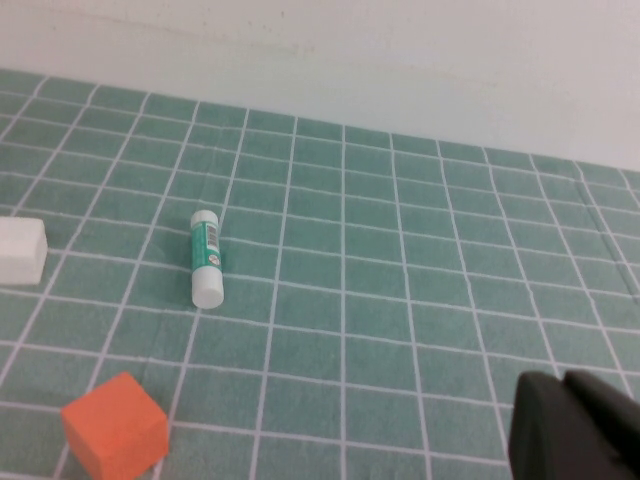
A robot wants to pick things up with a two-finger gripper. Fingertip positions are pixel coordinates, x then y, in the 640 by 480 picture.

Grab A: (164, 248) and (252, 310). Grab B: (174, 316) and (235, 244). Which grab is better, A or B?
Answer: A

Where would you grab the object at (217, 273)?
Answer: [[175, 262], [234, 262]]

